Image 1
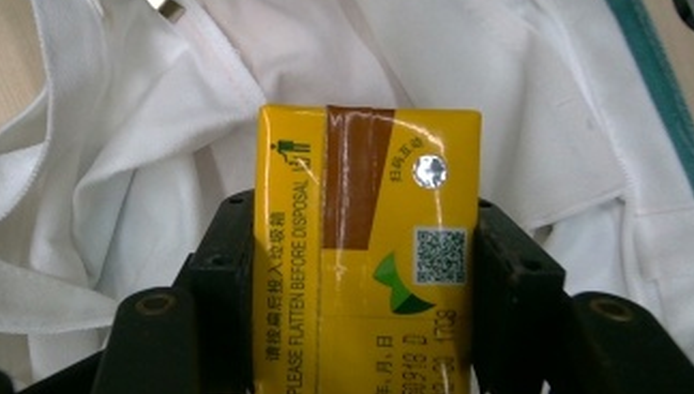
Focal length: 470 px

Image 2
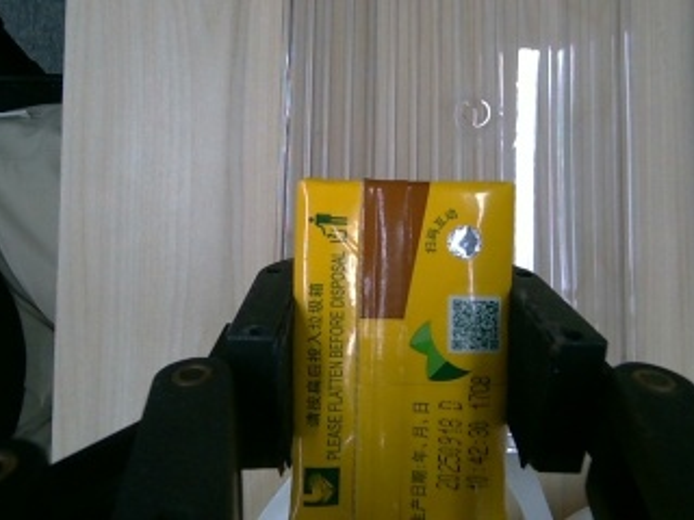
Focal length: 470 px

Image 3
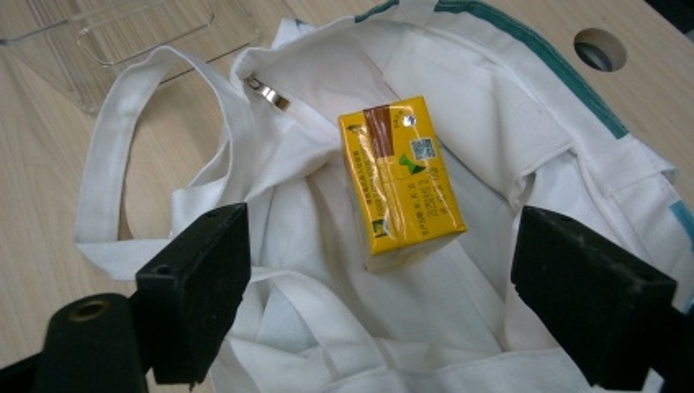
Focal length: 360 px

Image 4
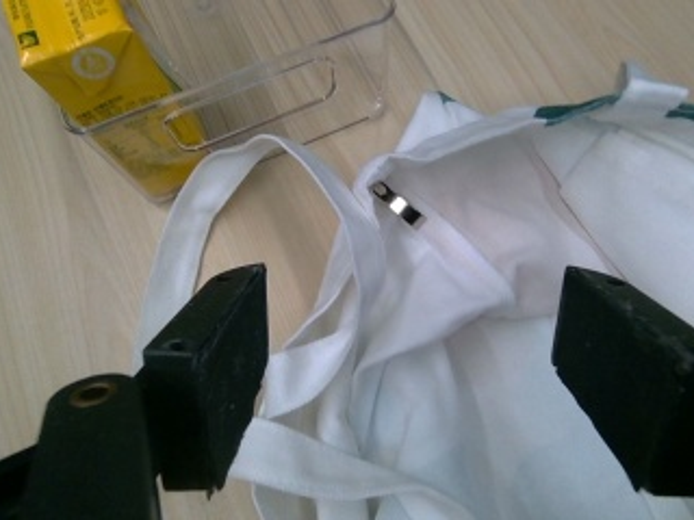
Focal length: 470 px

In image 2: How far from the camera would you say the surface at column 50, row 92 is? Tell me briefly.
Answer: Approximately 41.0 centimetres.
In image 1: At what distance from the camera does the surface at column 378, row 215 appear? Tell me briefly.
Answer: Approximately 6.9 centimetres.
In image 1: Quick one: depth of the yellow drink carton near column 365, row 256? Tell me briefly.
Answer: It's roughly 6.9 centimetres from the lens.
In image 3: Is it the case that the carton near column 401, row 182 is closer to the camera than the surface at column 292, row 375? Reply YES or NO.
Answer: YES.
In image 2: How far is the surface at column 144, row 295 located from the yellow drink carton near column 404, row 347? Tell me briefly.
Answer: approx 17.2 centimetres
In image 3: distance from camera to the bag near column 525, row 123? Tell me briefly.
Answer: The depth is 21.8 centimetres.
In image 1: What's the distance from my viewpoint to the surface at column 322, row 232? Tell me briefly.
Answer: About 6.8 centimetres.
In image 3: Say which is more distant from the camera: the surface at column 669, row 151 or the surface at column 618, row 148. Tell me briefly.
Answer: My answer is the surface at column 669, row 151.
